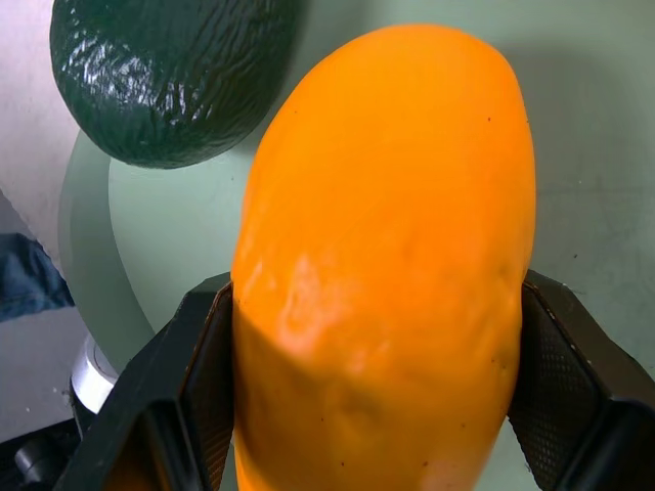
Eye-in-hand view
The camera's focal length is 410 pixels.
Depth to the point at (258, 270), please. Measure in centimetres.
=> 7.0 cm.
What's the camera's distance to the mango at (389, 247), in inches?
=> 2.4 in.
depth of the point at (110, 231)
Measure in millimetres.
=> 166 mm.
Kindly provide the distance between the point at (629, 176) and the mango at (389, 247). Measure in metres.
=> 0.078 m.
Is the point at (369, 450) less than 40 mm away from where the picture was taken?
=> No.
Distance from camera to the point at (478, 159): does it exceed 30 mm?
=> Yes.
